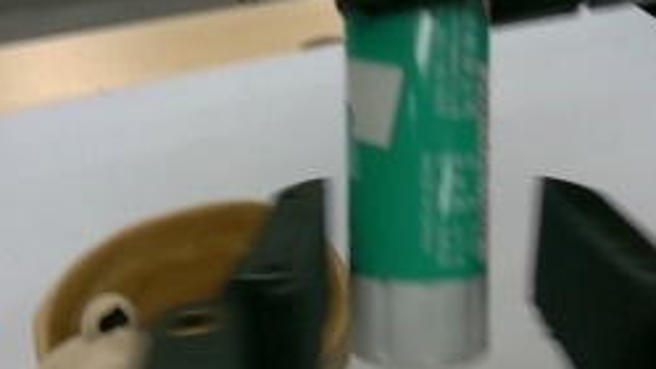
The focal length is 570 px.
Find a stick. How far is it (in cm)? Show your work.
Location: (417, 177)
Opposite edges: (417, 9), (417, 367)
Size in the image = 367 - 9 = 358 px
Real size: about 5.3 cm
Distance from the camera = focal length * real size / size in the image = 570 * 5.3 / 358 = 8.4 cm
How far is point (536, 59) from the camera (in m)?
0.390
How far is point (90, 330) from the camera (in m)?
0.095
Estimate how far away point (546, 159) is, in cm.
31.8
